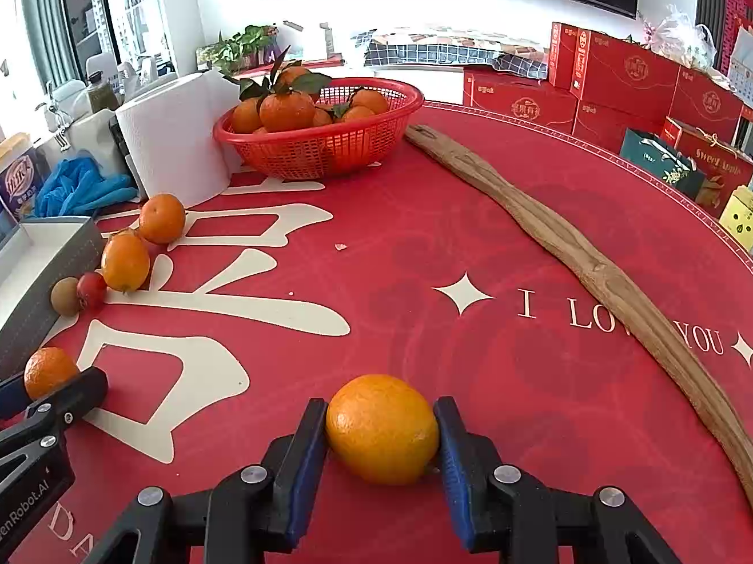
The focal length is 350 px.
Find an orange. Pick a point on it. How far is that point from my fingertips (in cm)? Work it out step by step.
Where the fingertips would meet: at (384, 414), depth ≈ 12.9 cm
Orange: at (382, 430), depth ≈ 9.6 cm
Ahead = object depth − fingertip depth = 9.6 − 12.9 = -3.3 cm
Right of the fingertips ≈ -0.1 cm
Down from the fingertips ≈ -0.5 cm
Total distance = √(ahead² + right² + down²) = √((-3.3)² + (-0.1)² + (-0.5)²) = 3.3 cm
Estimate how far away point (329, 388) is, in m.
0.14
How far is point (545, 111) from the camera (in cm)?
102.7
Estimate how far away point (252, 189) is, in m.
0.25
